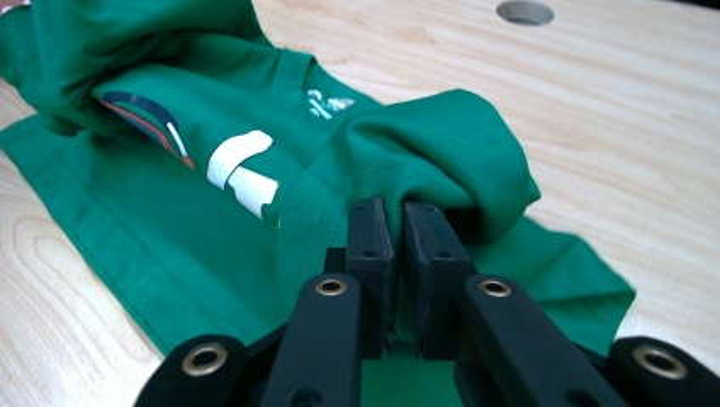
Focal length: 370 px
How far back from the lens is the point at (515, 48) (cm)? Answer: 29.3 centimeters
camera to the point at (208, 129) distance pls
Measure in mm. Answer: 155 millimeters
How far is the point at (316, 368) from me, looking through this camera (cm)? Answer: 5.0 centimeters
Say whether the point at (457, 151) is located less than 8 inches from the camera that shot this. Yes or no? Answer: Yes
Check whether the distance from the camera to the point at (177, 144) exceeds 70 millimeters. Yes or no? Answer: Yes
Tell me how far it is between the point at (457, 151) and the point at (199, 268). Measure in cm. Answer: 13.9 centimeters
